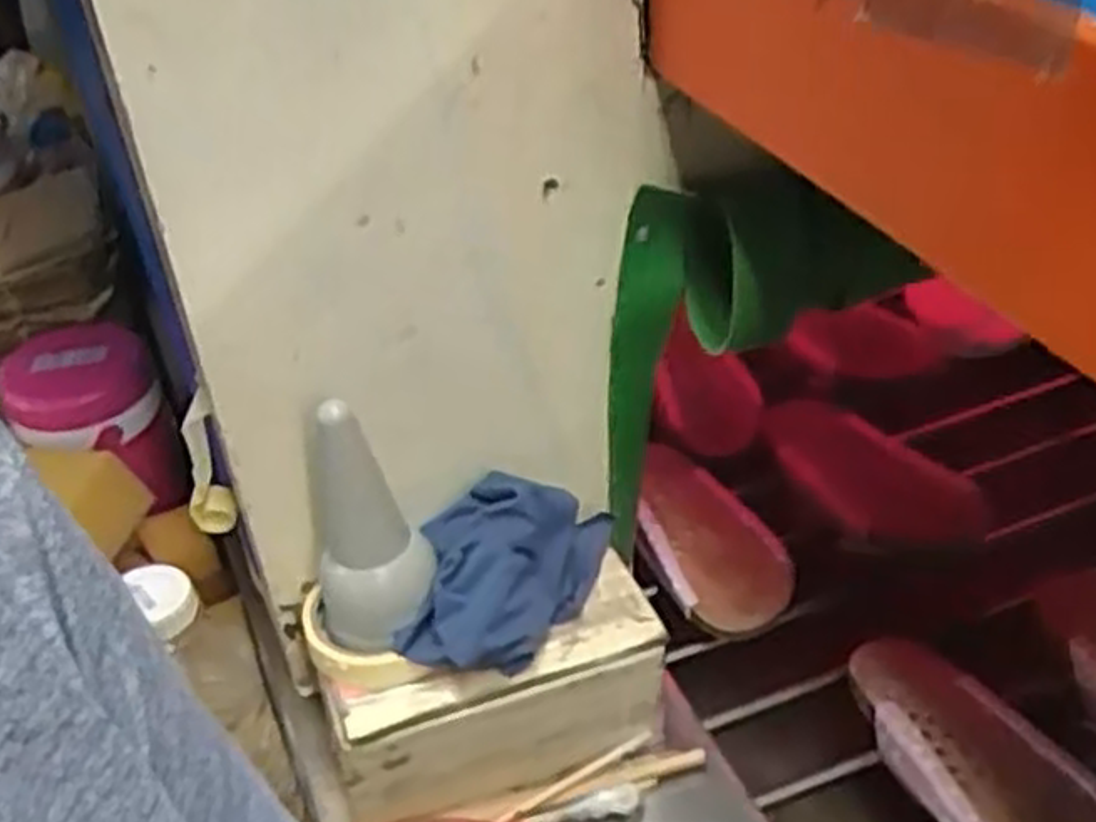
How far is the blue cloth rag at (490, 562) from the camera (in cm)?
68.7
